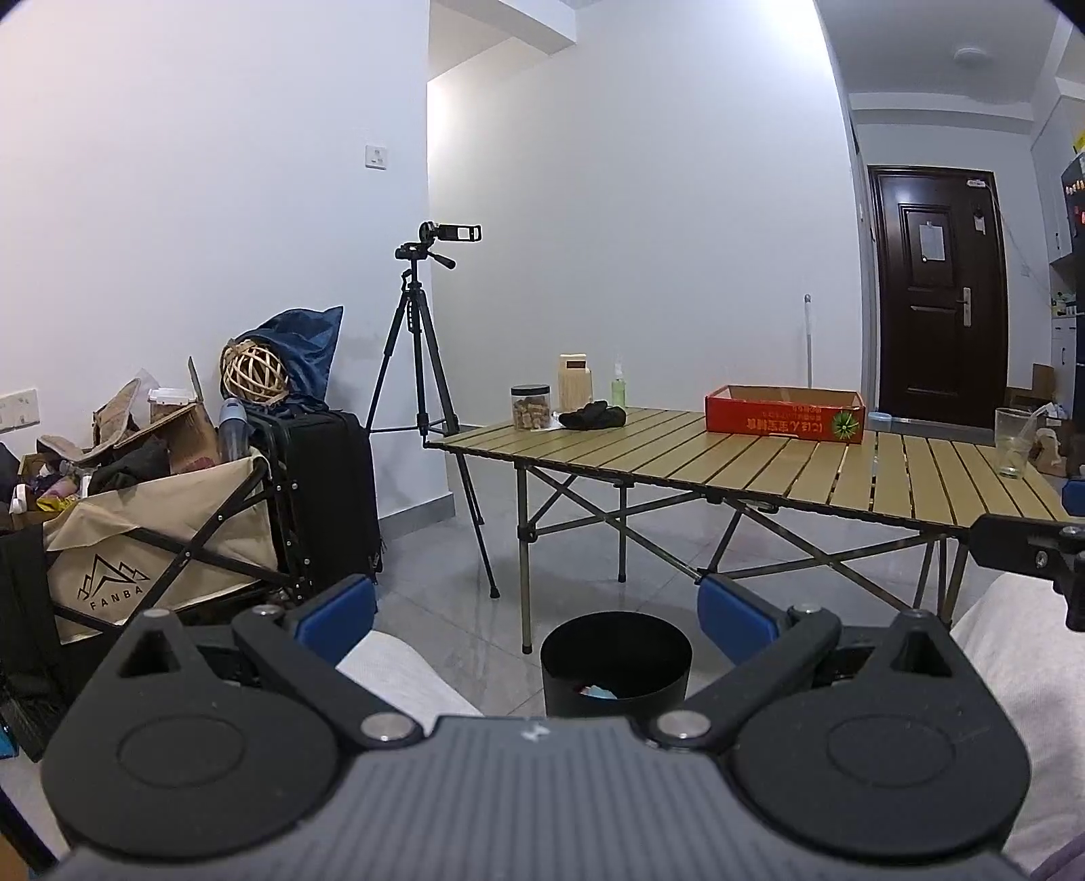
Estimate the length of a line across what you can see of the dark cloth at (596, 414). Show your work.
True span ≈ 15.1 cm
Endpoints: (558, 418), (626, 412)
Span in pixels = sqrt((626 - 558)^2 + (418 - 412)^2) = 68 px
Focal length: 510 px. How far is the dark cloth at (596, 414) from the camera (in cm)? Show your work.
Depth = focal length * true span / span in pixels = 510 * 15.1 / 68 = 113.2 cm
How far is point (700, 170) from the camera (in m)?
2.014
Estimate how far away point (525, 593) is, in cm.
107.0
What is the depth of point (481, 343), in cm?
319.3
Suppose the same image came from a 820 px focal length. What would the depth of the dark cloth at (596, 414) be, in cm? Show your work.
Depth = focal length * true span / span in pixels = 820 * 15.1 / 68 = 182.1 cm
